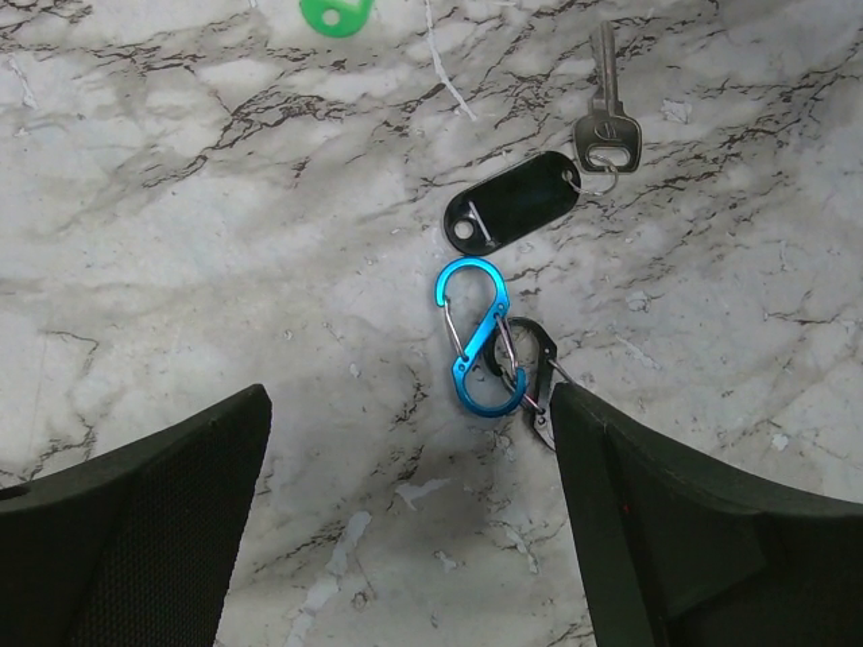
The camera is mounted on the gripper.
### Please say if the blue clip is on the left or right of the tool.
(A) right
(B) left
(A)

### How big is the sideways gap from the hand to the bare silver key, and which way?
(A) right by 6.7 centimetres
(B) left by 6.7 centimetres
(A)

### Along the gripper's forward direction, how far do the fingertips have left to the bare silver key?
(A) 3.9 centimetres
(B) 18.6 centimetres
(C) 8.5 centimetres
(C)

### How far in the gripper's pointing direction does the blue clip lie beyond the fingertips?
2.1 centimetres

